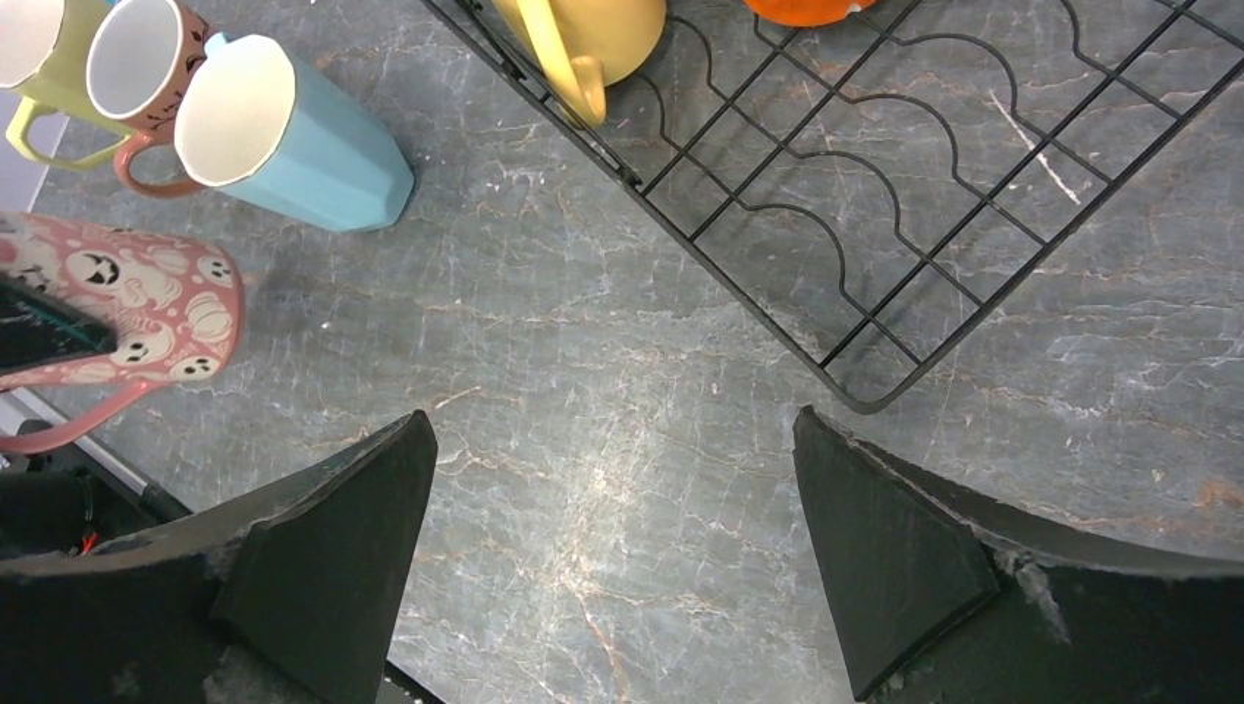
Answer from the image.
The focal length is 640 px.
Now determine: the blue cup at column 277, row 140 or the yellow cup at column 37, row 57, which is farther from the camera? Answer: the yellow cup
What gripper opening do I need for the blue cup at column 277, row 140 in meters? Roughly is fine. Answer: about 0.07 m
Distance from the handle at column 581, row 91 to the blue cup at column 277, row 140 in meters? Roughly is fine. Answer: about 0.15 m
